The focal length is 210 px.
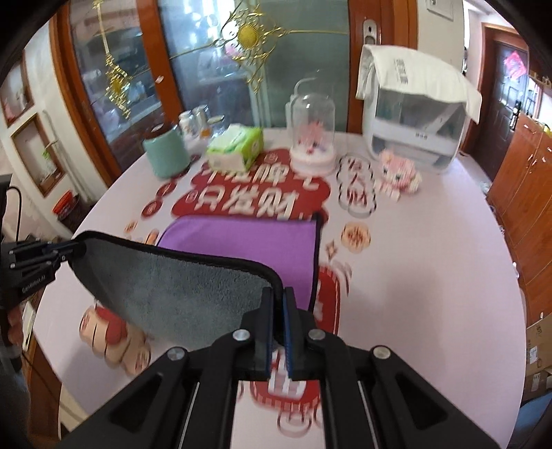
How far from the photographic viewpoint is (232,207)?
0.406 m

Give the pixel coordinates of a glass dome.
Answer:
(313, 129)

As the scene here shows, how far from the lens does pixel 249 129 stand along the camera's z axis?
0.495 m

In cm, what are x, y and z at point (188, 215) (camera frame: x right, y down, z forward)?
(-18.1, -4.4, 40.3)

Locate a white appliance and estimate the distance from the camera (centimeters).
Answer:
(414, 137), 37.1 centimeters

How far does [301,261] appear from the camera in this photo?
12.28 inches

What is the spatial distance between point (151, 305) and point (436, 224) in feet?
1.536

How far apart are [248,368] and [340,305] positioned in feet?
0.751

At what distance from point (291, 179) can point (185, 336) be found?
0.379 metres

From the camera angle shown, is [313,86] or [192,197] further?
[313,86]

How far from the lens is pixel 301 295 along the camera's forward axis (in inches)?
11.02

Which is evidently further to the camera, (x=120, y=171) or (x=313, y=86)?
(x=120, y=171)

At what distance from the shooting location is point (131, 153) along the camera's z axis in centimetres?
106.2

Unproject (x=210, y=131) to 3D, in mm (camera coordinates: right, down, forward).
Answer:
(-226, -359, 627)

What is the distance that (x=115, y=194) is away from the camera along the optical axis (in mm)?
509

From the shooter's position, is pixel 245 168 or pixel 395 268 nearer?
pixel 395 268

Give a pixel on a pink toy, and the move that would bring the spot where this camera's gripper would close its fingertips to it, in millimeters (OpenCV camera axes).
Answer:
[400, 174], offset (238, -157, 217)

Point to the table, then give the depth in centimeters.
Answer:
(431, 276), 27.1 centimeters

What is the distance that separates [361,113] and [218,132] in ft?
1.524

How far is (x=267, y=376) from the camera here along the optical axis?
0.206 feet

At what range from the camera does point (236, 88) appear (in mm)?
577
